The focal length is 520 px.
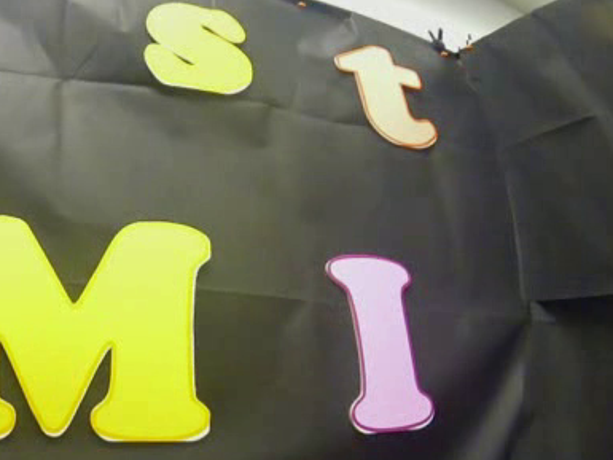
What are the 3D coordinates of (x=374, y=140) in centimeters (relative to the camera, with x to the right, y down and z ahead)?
(15.3, -20.5, 103.4)

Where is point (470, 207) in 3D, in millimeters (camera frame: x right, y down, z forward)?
(371, -78, 1102)

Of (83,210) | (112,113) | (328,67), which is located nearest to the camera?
(83,210)

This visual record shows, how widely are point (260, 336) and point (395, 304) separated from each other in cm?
28.4

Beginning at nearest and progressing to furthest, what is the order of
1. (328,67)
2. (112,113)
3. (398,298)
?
(112,113) < (398,298) < (328,67)

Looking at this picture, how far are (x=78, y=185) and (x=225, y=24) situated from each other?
0.55 metres

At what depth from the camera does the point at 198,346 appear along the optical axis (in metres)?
0.62

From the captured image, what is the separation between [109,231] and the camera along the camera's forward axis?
0.63m

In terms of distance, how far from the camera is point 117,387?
1.755 ft

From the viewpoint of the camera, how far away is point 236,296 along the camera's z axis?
0.69 metres

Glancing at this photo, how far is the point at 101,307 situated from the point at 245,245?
248mm

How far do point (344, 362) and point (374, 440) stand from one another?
0.491 feet

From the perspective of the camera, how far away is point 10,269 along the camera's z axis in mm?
524

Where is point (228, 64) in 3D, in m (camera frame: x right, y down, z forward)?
(-0.107, -0.348, 0.917)

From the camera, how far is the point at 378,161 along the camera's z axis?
100.8 cm

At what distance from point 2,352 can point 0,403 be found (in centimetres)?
6.8

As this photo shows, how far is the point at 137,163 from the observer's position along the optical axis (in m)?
0.71

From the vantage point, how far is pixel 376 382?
78.5 cm

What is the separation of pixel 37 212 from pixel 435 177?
0.80 m

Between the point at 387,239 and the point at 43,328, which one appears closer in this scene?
the point at 43,328

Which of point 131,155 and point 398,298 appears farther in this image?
point 398,298

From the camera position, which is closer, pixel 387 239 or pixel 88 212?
pixel 88 212

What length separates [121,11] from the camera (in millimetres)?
844
